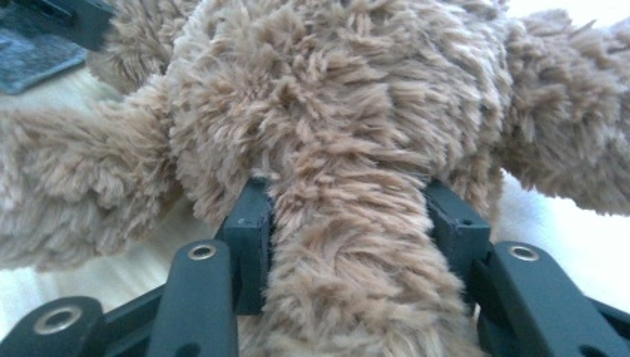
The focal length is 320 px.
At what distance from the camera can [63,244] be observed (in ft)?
0.339

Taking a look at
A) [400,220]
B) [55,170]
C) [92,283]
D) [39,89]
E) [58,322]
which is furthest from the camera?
[39,89]

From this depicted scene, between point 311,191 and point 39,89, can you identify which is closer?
point 311,191

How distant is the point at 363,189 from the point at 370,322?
0.095 ft

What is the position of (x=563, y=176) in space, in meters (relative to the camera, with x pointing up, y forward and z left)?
(0.001, 0.096, -0.075)

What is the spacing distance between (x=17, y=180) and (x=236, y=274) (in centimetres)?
7.5

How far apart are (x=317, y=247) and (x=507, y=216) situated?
5.34 inches

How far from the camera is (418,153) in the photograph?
0.082 meters

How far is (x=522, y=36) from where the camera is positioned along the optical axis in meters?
0.092

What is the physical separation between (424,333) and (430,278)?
0.011m

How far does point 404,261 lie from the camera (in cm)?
6.9

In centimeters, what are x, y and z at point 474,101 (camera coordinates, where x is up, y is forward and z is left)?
(2.0, 8.2, -4.1)

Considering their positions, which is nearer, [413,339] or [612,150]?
[413,339]

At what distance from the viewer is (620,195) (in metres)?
0.091

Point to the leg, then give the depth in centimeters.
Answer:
(349, 268), 6.9 centimeters

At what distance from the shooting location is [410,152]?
0.267 feet

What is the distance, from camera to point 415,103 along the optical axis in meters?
0.081

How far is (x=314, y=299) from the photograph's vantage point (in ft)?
0.219
